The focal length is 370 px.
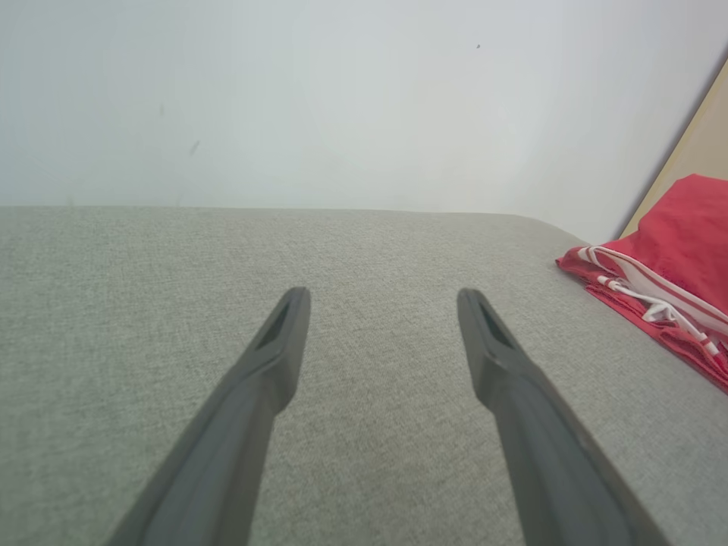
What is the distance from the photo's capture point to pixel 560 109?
70.5 cm

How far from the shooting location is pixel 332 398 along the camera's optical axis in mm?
142

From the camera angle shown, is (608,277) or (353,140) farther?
(353,140)

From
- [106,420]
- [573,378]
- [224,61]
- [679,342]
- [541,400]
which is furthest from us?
[224,61]

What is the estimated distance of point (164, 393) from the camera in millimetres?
123

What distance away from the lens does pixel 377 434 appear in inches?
5.29

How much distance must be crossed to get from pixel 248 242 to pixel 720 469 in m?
0.29

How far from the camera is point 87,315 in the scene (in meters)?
0.14

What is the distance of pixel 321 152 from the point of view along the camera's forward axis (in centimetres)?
49.5

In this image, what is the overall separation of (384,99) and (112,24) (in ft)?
1.04

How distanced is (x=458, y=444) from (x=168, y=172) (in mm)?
409

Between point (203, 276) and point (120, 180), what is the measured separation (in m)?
0.28

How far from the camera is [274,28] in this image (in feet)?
1.26

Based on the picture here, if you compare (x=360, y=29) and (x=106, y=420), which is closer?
(x=106, y=420)

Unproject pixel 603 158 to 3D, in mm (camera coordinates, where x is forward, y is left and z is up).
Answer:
(837, -558, 269)

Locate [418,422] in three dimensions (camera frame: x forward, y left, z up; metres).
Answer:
(0.144, -0.021, -0.058)

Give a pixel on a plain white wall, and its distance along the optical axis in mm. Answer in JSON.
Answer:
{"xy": [263, 91], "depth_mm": 413}

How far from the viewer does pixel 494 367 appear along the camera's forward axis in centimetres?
7.9
